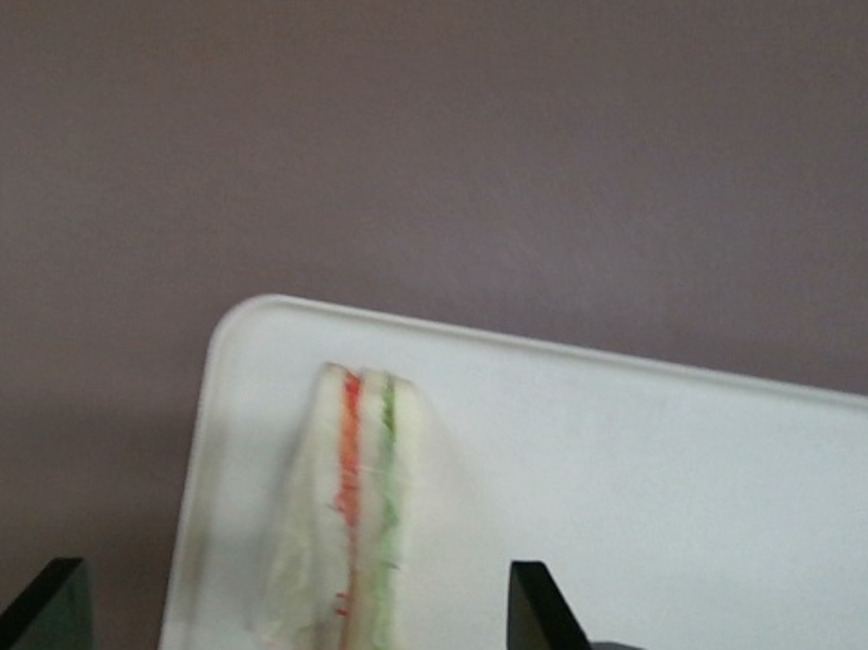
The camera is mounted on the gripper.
Question: lateral delta fingertips to the tray at column 684, row 517
A: right: 177mm B: left: 177mm
Answer: A

Question: How far is the sandwich at column 348, row 524 laterally from where the fingertips are in mm?
Answer: right: 8mm

Question: Would the tray at column 684, row 517 remain out ahead of the end effector after it moves 400mm forward?
A: Yes B: No
Answer: B

Question: How far to go forward till I'm level with the sandwich at column 348, row 524?
A: 364mm B: 188mm
Answer: B

